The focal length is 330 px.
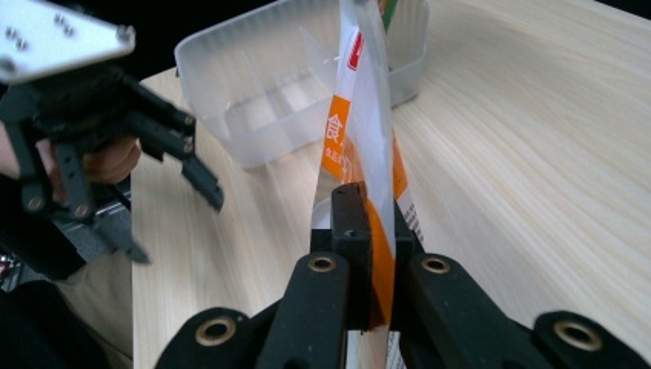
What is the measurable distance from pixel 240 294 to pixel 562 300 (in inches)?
8.97

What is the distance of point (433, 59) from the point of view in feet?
1.334

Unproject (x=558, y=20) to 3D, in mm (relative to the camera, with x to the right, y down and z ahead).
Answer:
(286, -201, 407)

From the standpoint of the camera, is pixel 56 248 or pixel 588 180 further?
pixel 56 248

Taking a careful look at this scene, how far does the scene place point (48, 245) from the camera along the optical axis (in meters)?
0.510

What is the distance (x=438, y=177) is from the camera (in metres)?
0.296

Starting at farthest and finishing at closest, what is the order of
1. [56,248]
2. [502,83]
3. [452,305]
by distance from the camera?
[56,248] > [502,83] > [452,305]

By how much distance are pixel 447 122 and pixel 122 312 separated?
16.31 inches

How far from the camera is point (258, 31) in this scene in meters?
0.379

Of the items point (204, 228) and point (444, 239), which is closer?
point (444, 239)

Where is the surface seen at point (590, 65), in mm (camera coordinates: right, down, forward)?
(277, -124, 346)

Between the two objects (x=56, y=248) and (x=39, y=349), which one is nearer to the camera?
(x=39, y=349)

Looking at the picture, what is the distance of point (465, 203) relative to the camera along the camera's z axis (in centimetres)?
27.5

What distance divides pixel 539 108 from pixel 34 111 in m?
0.403

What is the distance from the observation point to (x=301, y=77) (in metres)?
0.432

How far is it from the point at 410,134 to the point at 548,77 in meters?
0.161

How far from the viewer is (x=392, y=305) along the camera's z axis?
77mm

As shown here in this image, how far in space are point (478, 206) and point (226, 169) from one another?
0.249 meters

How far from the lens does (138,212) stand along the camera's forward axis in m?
0.344

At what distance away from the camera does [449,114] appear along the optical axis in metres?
0.342

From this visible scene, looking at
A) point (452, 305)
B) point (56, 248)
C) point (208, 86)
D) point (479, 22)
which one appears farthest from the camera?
point (56, 248)

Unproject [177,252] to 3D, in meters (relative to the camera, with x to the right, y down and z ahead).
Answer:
(-0.135, 0.062, 0.303)

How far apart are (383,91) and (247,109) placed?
36.0 centimetres
